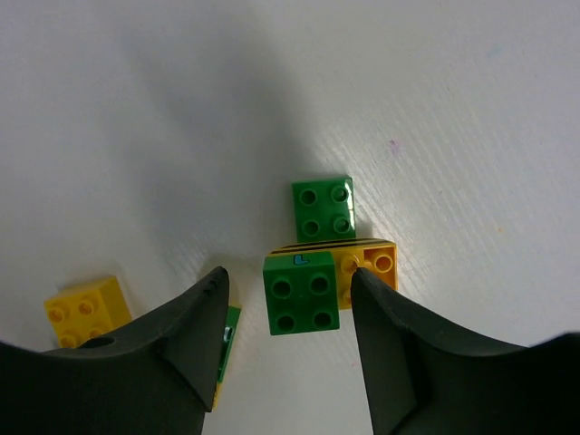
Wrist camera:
<question>Which way — left or right — should the gripper slide to avoid the green lego at [323, 201]?</question>
<answer>Left.</answer>
<question>To get to the yellow lego at [89, 310], must the green lego at [323, 201] move right or left in the picture?</question>
<answer>Left.</answer>
<question>Image-space vertical direction needed to move the green lego at [323, 201] onto the green brick at [299, 281]: up or down?</question>
<answer>Down.</answer>
